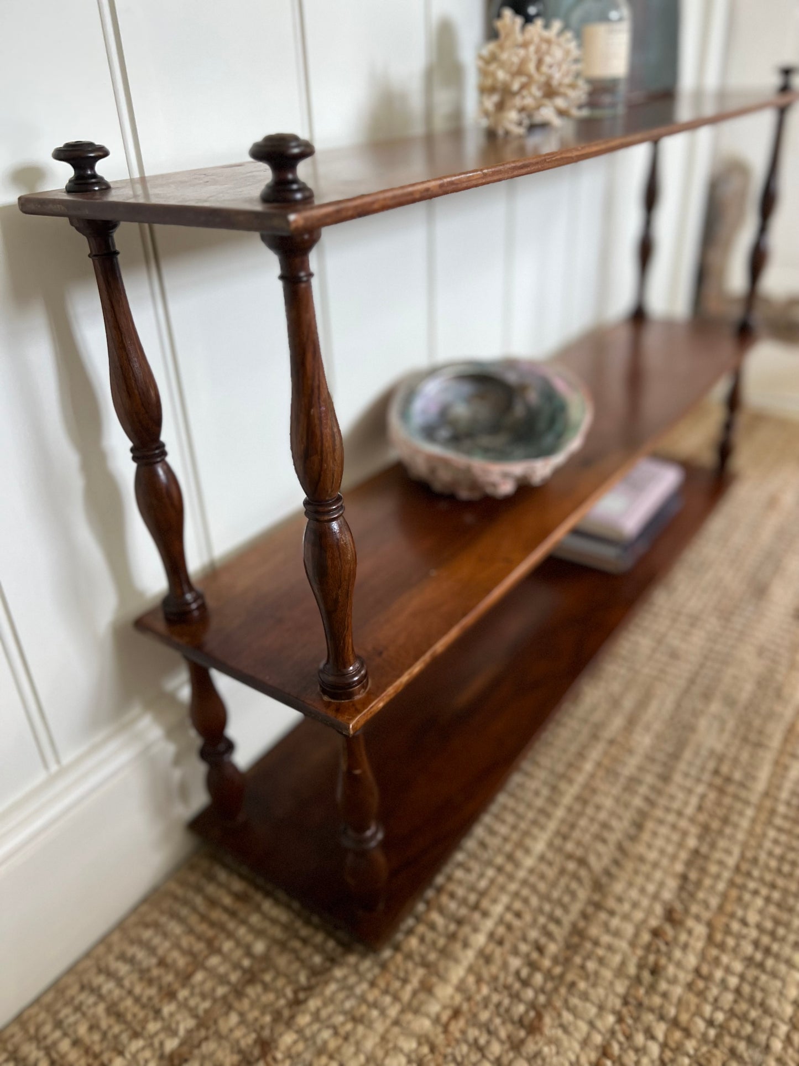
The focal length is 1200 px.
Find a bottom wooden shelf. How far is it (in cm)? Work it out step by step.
Pixel: (443, 736)
Edge pixels: (269, 880), (725, 488)
Size in pixels = √((725 - 269)² + (880 - 488)²) = 601 px
Actual size ≈ 46.5 cm
Depth = focal length × actual size / size in pixels = 1200 × 46.5 / 601 = 92.8 cm
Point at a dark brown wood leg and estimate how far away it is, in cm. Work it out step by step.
Pixel: (313, 432)
Edge pixels: (279, 133), (348, 696)
Size in pixels = √((348 - 279)² + (696 - 133)²) = 567 px
Actual size ≈ 30.3 cm
Depth = focal length × actual size / size in pixels = 1200 × 30.3 / 567 = 64.1 cm
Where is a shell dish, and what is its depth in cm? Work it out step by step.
Pixel: (488, 425)
Edge pixels: (390, 436), (593, 412)
Size in pixels = √((593 - 390)² + (436 - 412)²) = 204 px
Actual size ≈ 16.6 cm
Depth = focal length × actual size / size in pixels = 1200 × 16.6 / 204 = 97.6 cm
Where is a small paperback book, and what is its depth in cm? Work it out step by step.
Pixel: (626, 518)
Edge pixels: (574, 562), (681, 467)
Size in pixels = √((681 - 574)² + (562 - 467)²) = 143 px
Actual size ≈ 13.5 cm
Depth = focal length × actual size / size in pixels = 1200 × 13.5 / 143 = 113.3 cm
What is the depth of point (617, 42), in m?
0.924
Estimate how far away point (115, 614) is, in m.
0.808
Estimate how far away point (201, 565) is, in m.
0.855
